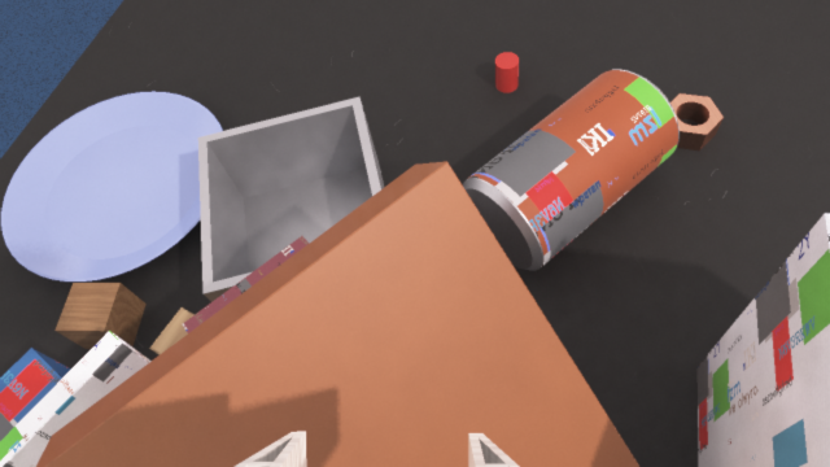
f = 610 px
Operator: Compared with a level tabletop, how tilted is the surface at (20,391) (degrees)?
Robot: 0°.
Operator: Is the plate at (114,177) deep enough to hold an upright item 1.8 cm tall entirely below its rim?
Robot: No.
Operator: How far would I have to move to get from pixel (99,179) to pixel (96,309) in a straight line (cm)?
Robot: 13.1 cm.
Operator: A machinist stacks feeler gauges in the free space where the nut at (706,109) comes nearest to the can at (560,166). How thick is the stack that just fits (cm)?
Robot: 1.8 cm.
